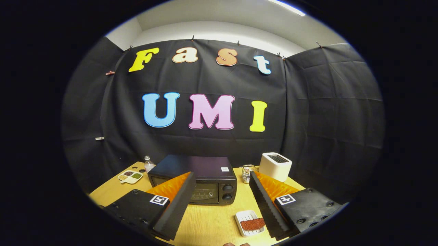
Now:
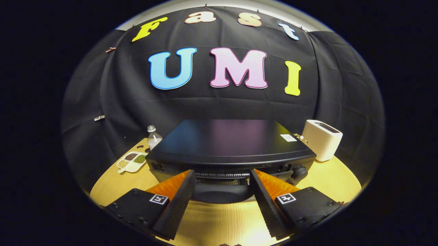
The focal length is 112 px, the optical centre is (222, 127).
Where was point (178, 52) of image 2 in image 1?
[165, 95]
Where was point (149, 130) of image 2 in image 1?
[145, 158]
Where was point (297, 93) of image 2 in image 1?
[262, 129]
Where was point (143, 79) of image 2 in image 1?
[138, 113]
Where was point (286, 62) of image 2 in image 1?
[253, 102]
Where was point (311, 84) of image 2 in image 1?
[277, 118]
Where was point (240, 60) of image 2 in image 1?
[212, 106]
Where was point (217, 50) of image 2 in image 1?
[194, 97]
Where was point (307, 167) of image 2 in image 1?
[233, 187]
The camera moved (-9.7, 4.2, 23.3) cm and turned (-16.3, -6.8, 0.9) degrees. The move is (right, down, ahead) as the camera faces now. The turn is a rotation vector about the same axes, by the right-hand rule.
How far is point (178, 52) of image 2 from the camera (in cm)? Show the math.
Match in image 1: (165, 95)
Lens distortion: too large to triangulate
Estimated depth ≈ 51.6 cm
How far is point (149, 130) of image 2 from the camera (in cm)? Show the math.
Match in image 1: (145, 158)
Lens distortion: too large to triangulate
Estimated depth ≈ 33.4 cm
